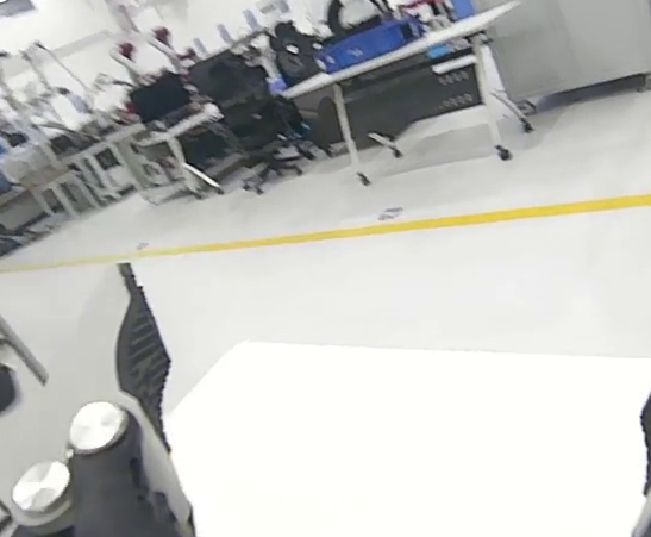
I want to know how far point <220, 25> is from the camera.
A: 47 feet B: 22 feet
B
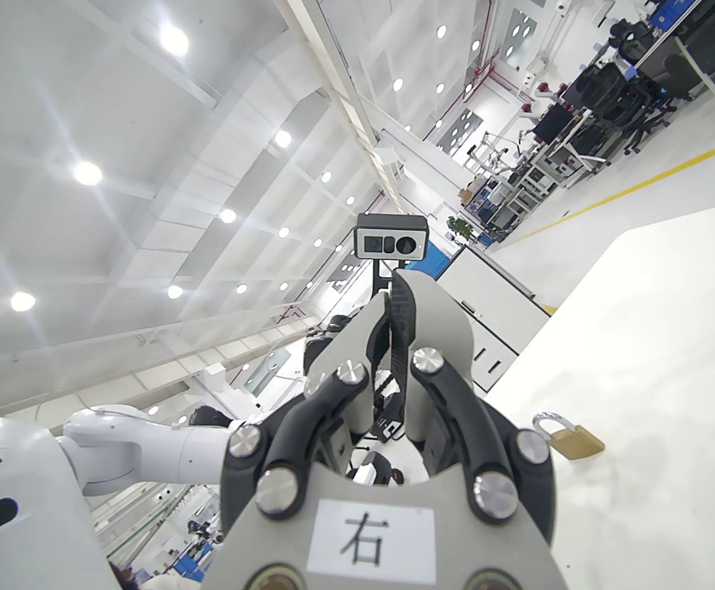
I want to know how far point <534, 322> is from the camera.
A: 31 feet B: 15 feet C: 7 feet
C
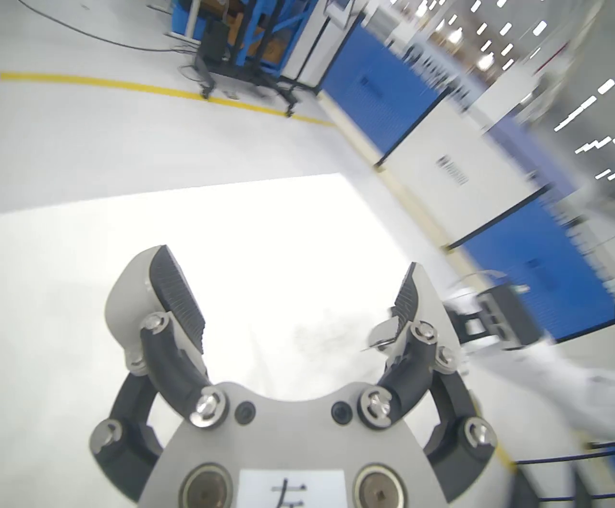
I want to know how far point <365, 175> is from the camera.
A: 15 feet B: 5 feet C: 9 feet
C
